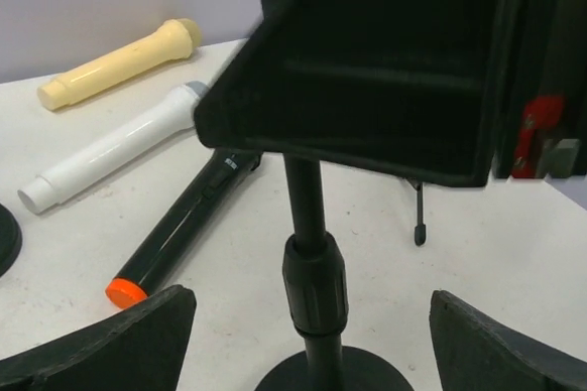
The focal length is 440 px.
Input: Which of the white microphone at pixel [111, 151] or the black microphone at pixel [182, 224] has the larger y coordinate if y increases downward in the image?
Output: The black microphone
Input: With respect to the black microphone at pixel [182, 224], does a leftward slide of the gripper in the camera image move it away from it or toward it?
Output: Toward it
